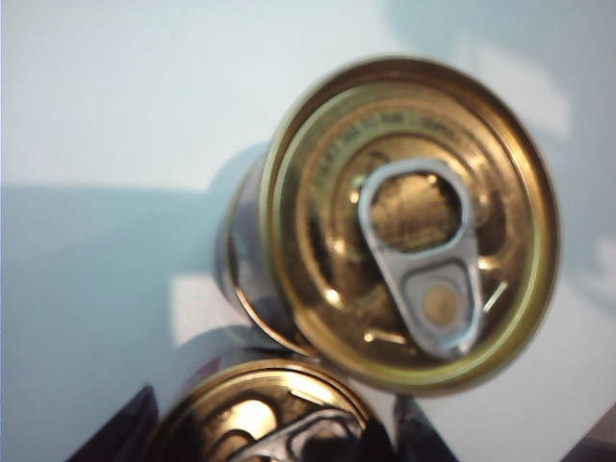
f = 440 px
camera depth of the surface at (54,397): 113mm
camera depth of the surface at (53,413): 113mm
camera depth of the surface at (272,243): 61mm
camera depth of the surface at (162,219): 126mm
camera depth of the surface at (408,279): 66mm
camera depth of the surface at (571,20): 181mm
